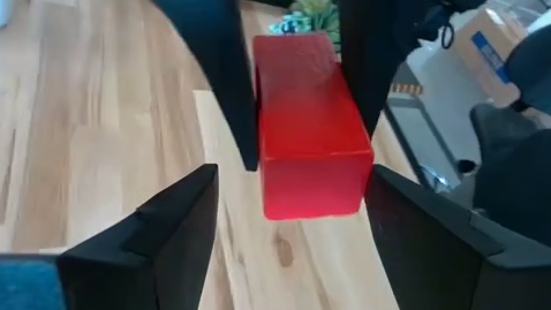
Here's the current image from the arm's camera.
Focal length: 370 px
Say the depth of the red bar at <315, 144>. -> ~10.0 cm
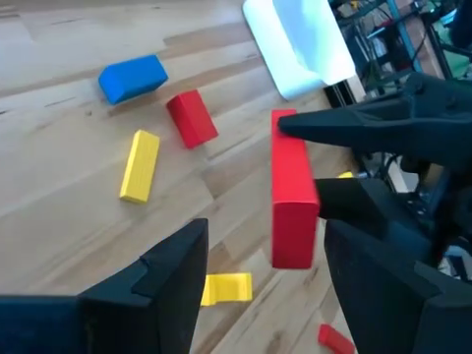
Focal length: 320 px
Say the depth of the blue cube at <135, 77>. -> ~32.4 cm
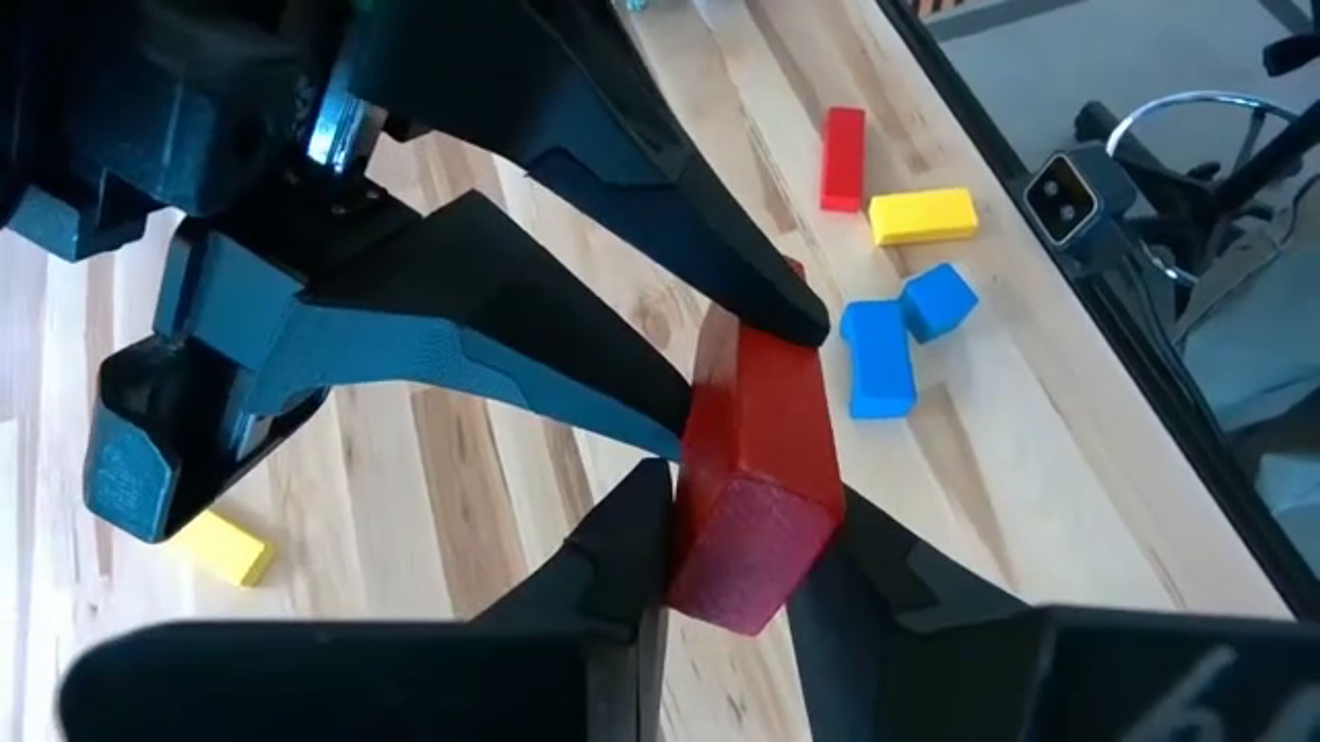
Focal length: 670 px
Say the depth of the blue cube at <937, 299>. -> ~37.9 cm
